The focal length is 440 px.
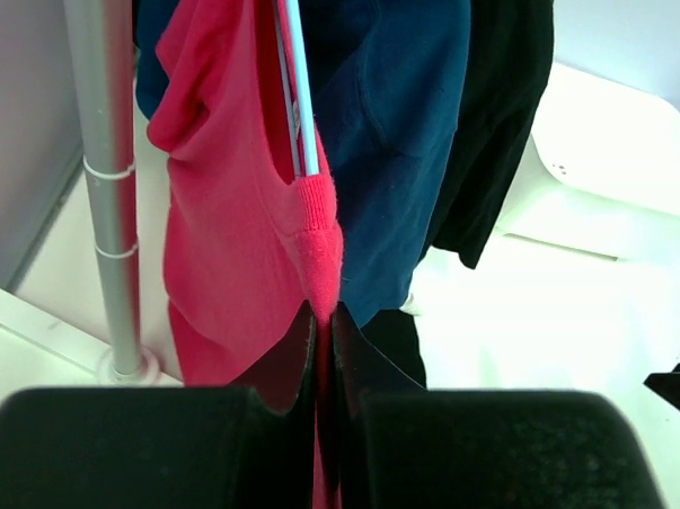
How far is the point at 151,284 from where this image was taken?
0.503 metres

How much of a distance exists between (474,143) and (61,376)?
17.48 inches

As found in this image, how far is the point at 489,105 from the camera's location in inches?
12.83

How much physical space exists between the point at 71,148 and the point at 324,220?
563 mm

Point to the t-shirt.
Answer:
(241,229)

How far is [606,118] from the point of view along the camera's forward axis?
31.55 inches

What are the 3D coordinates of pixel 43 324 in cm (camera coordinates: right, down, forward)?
(-29.7, 7.1, 43.1)

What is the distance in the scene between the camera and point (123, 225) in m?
0.234

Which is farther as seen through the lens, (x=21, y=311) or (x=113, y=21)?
(x=21, y=311)

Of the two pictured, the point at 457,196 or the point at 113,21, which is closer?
the point at 113,21

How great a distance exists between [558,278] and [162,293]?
59.4 cm

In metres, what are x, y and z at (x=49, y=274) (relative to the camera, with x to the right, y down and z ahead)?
(-0.320, 0.022, 0.475)

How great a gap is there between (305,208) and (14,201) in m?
0.487

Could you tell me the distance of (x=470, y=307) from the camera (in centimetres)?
62.6

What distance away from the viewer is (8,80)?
410mm

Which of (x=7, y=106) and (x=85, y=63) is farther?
(x=7, y=106)

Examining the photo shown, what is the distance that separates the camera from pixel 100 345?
440 mm

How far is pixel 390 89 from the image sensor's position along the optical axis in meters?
0.225
